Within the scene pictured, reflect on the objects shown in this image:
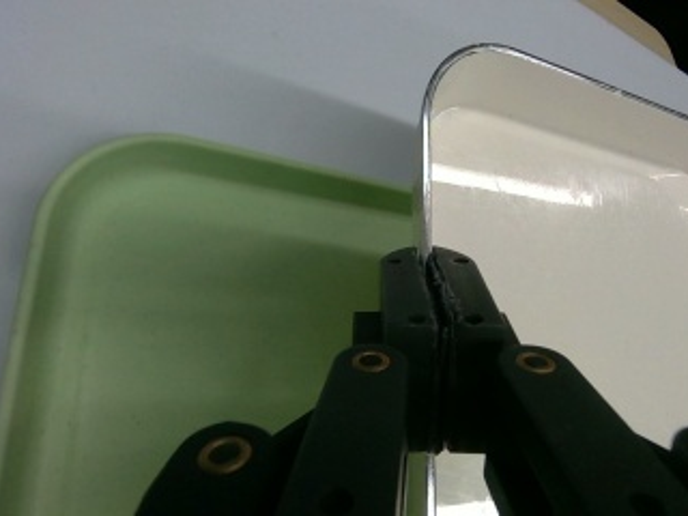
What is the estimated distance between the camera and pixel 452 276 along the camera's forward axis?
9.2 centimetres

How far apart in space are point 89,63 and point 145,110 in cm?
2.2

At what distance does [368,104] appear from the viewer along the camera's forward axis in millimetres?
217

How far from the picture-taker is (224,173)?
0.163 m

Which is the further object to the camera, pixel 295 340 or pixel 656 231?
pixel 656 231

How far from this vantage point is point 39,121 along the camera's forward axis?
146 millimetres

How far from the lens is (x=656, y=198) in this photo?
0.192m

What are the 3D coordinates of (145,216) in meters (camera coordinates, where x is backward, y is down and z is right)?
(-0.150, -0.013, -0.062)

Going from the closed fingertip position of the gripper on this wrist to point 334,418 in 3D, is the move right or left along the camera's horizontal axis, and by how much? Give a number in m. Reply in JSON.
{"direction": "left", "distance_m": 0.021}

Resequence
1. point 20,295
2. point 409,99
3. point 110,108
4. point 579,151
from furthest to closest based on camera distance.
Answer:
point 409,99, point 579,151, point 110,108, point 20,295

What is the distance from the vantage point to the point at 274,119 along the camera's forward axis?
18.9cm

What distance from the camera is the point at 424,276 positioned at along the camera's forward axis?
3.78 inches

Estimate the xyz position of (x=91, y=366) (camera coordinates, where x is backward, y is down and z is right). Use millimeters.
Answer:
(-130, 29, -67)

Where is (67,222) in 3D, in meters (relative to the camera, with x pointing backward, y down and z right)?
(-0.136, -0.010, -0.077)

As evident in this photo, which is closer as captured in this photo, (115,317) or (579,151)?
(115,317)

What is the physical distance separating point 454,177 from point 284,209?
0.063m

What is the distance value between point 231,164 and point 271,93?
1.83 inches

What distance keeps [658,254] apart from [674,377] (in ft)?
0.162

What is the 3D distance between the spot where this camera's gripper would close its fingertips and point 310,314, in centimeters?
6.3

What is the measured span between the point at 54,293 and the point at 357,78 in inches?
6.09

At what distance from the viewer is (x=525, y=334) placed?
15.1 cm

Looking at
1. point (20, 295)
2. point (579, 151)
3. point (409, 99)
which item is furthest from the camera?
point (409, 99)

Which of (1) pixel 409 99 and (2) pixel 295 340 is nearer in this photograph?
(2) pixel 295 340

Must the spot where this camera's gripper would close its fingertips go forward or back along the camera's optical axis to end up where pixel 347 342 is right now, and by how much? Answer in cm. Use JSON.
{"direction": "forward", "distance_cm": 5.6}

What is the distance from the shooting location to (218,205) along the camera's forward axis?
16.2 centimetres

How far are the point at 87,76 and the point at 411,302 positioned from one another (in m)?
0.139

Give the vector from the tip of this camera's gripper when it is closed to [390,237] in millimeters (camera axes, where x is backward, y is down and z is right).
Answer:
(-81, -15, 0)
